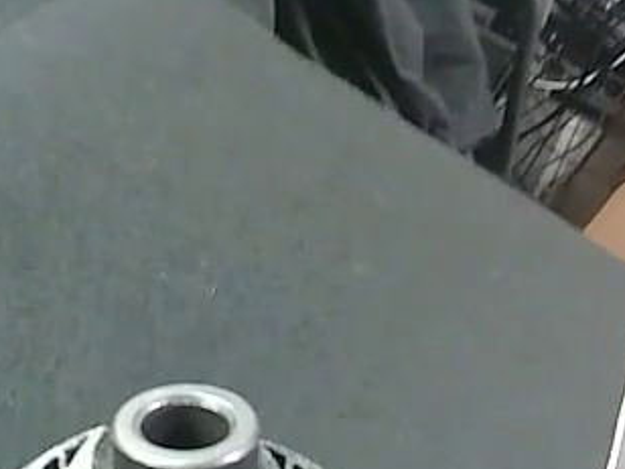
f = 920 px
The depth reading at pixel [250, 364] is three hundred fifteen millimetres.
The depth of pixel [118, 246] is three hundred twenty-eight millimetres.
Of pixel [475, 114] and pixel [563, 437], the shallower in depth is pixel [563, 437].
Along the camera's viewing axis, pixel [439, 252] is four hundred one millimetres out.
